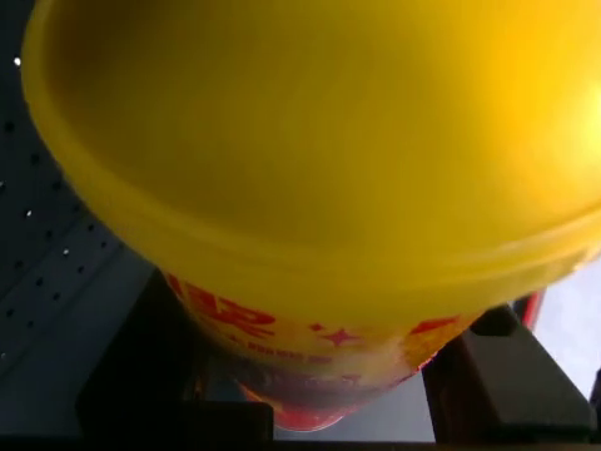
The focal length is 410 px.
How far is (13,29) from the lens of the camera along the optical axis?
0.187 m

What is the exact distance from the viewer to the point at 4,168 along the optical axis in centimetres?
21.0

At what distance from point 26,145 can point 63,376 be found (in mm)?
158

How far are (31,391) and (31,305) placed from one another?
5.8 centimetres

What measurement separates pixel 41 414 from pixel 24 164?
16.3cm

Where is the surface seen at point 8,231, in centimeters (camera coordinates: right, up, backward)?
(-17.1, -0.3, -22.7)

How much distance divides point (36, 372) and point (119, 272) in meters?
0.088

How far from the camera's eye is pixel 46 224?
25.0cm

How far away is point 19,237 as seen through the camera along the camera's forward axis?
9.28 inches

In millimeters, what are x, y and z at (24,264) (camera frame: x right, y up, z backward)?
(-175, -25, -247)

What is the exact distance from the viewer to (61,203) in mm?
254

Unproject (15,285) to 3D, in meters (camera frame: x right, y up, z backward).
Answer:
(-0.181, -0.038, -0.246)

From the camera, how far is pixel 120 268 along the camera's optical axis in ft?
1.028

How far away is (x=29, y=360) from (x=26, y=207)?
4.56 inches

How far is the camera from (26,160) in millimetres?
220

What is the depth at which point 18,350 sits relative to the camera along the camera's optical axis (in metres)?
0.268

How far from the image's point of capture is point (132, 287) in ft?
1.001
